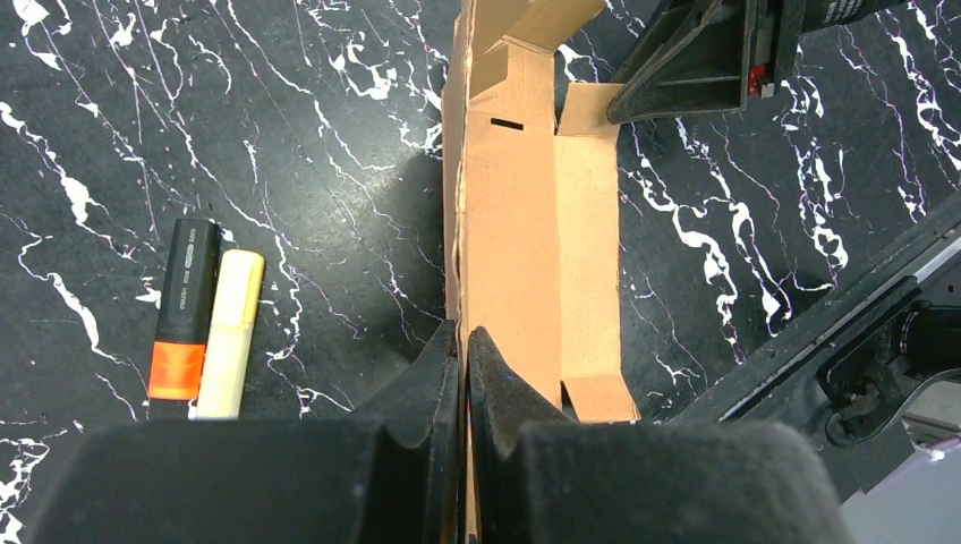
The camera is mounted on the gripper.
Measured end to end, the orange-banded black marker is approximately 10.5 cm.
